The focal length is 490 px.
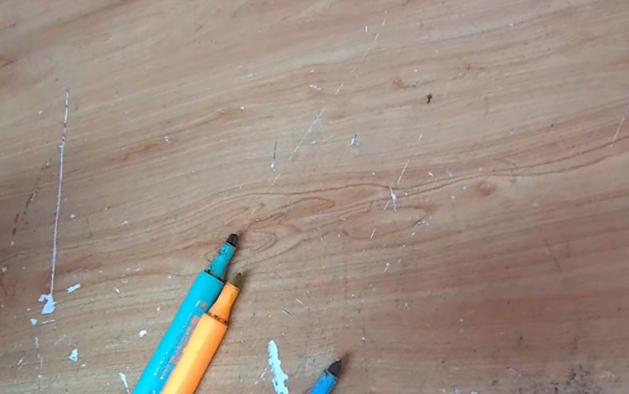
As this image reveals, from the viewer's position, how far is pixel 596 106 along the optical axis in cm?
24.2

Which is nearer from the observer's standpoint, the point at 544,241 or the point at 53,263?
the point at 544,241

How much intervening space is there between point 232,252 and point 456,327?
12.9cm

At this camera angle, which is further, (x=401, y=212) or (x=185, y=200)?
(x=185, y=200)

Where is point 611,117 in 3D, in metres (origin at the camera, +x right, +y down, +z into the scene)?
(0.143, -0.034, 0.237)

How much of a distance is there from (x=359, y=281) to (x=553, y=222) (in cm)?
9.6

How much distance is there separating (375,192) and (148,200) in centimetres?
15.4

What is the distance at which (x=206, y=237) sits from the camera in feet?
0.969

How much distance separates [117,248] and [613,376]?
0.931ft

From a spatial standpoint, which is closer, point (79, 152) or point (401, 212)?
point (401, 212)

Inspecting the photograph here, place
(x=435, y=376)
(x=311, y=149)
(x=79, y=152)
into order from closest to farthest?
(x=435, y=376), (x=311, y=149), (x=79, y=152)

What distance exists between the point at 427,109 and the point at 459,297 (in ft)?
0.339

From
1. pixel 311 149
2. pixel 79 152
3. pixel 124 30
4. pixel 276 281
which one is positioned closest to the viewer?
pixel 276 281

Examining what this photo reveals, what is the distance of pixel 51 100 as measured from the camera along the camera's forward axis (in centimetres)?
41.4

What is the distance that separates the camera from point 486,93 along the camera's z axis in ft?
0.880

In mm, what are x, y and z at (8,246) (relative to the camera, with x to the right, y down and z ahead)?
(-221, 36, 358)

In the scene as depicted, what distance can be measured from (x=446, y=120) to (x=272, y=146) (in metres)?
0.105

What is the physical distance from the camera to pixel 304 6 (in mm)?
349

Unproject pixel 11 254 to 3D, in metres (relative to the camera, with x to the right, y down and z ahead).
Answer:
(-0.216, 0.041, 0.353)

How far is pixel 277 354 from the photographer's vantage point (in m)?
0.245

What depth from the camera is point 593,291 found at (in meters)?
0.205

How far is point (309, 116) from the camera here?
0.307m

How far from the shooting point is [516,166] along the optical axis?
0.243 metres
